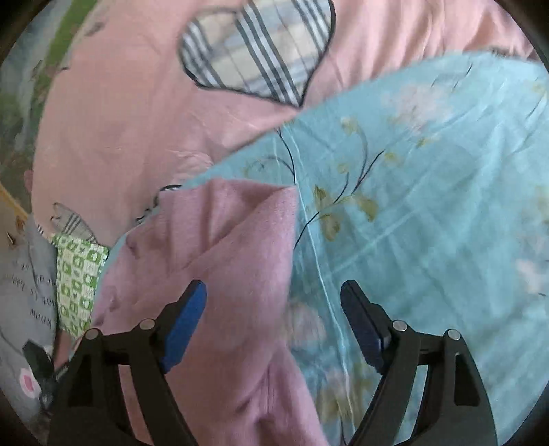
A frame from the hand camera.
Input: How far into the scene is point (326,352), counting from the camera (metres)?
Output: 0.124 meters
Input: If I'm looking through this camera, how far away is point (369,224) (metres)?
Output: 0.136 meters
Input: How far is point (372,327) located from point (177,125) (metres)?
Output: 0.289 meters
